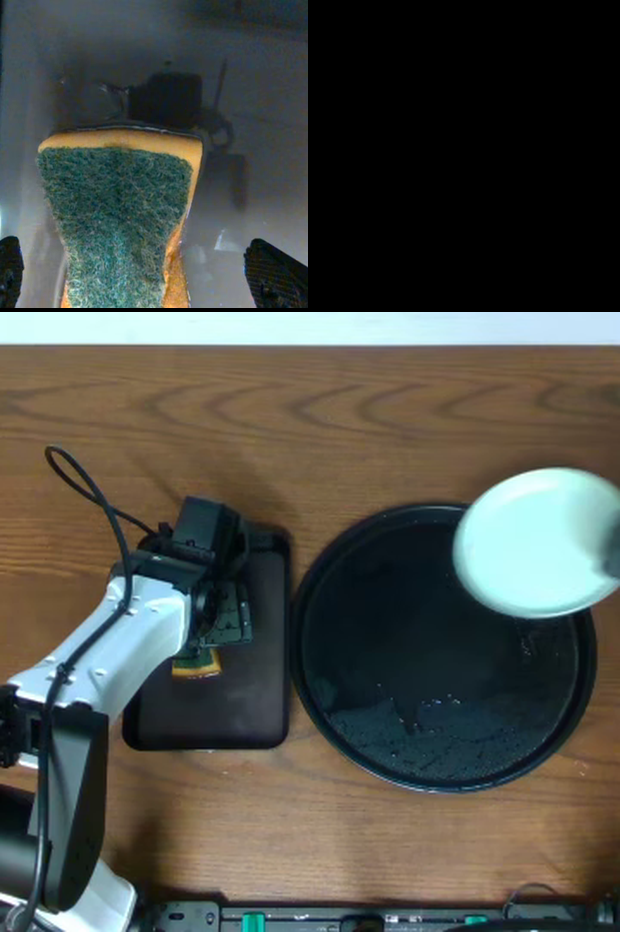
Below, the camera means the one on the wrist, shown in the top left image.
- nearest to the jaws — the sponge at (119, 215) or the small rectangular black tray at (286, 103)?
- the sponge
